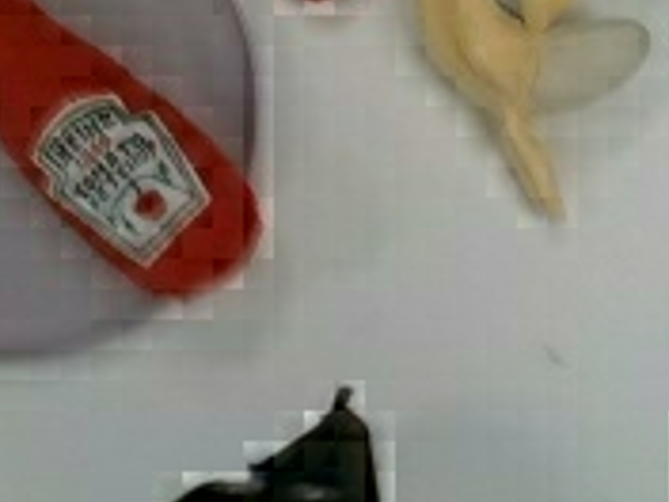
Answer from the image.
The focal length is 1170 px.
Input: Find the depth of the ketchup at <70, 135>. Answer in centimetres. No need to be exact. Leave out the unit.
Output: 48
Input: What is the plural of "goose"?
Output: The plural of "goose" is "geese".
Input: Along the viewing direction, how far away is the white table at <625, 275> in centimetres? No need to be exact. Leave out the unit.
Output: 56
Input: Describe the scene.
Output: A red item with a Heinz tomato ketchup label lies on a pale, round, plate-like object at the left. A yellowish, peel-like object is at the upper right, and a dark object with a narrow tip pokes in at the bottom. The image is blurry, and the surface between them is mostly bare.
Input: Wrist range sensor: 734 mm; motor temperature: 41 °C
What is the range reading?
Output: The wrist range sensor reads 734 mm.
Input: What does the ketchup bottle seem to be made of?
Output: Red plastic
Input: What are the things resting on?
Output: A plain, whitish surface
